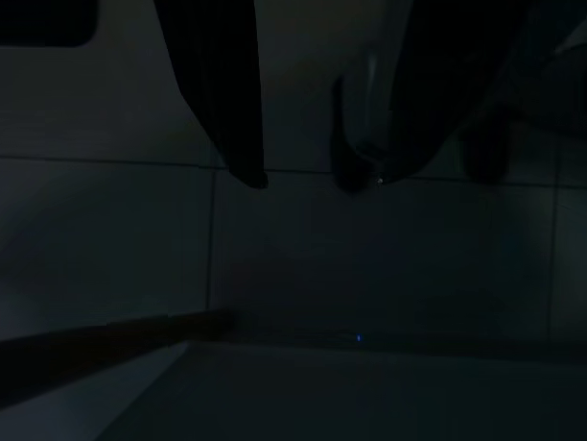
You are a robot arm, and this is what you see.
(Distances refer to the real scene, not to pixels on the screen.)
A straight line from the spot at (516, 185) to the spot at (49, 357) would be 27 inches long.
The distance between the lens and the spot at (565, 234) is 25 inches.
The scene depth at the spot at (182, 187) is 25 inches.
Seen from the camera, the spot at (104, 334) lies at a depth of 14 inches.
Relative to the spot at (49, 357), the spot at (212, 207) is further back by 13 inches.
